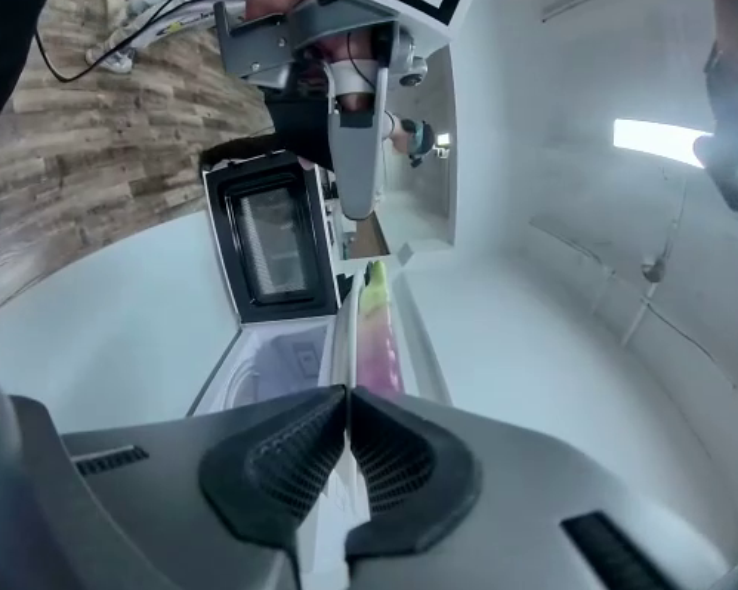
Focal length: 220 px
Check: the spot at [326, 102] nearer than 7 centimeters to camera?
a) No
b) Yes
a) No
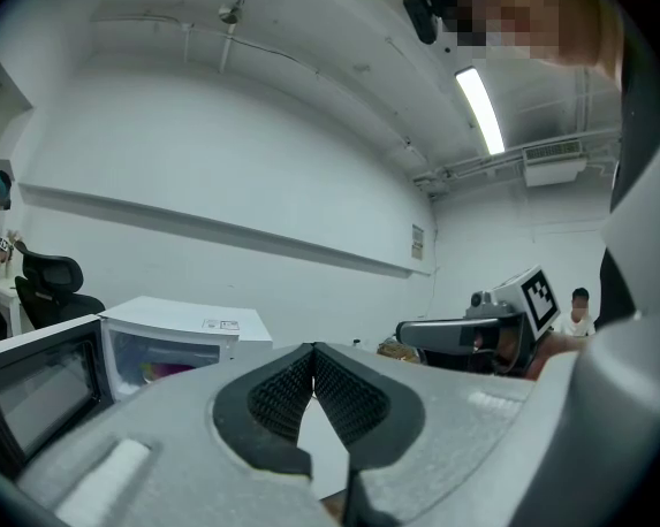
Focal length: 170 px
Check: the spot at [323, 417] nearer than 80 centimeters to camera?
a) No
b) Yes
b) Yes
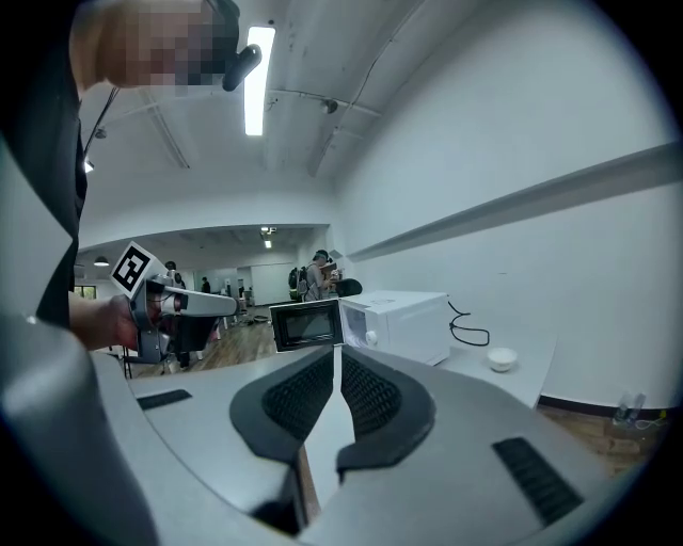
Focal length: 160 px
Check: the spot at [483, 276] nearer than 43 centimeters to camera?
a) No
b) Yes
a) No
